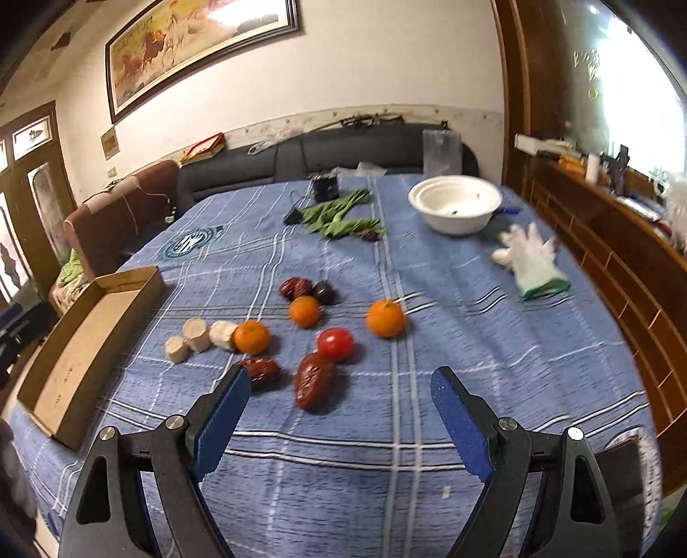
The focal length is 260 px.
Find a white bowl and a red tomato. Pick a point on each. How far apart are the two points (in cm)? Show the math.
White bowl: pixel (455, 204), depth ≈ 41.0 cm
Red tomato: pixel (336, 344), depth ≈ 21.2 cm
Difference across the image ≈ 28.6 cm
Depth difference = 41.0 − 21.2 = 19.8 cm
Straight-line distance = √(difference across the image² + depth difference²) = √(28.6² + 19.8²) = 34.8 cm
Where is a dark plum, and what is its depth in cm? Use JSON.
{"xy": [324, 292], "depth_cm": 28.0}
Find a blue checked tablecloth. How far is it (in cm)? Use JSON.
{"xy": [387, 464], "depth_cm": 14.2}
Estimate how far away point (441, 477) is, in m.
0.131
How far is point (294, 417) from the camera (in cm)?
18.2
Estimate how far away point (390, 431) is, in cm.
16.2
